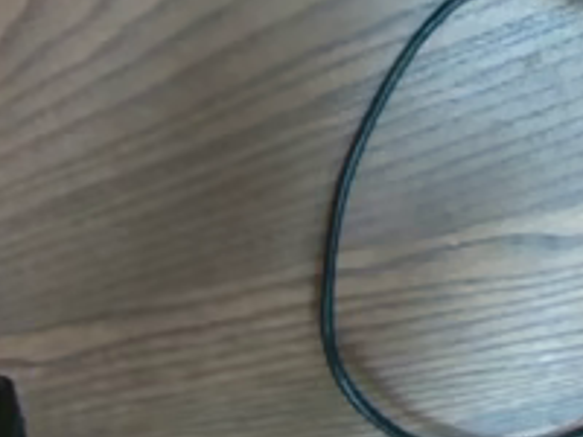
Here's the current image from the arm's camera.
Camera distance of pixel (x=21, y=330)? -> 38.7 cm.
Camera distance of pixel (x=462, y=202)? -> 35.9 cm.
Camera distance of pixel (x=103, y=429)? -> 39.0 cm.
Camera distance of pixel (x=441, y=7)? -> 34.7 cm.
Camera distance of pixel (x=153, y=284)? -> 37.9 cm.
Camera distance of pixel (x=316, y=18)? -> 35.5 cm.
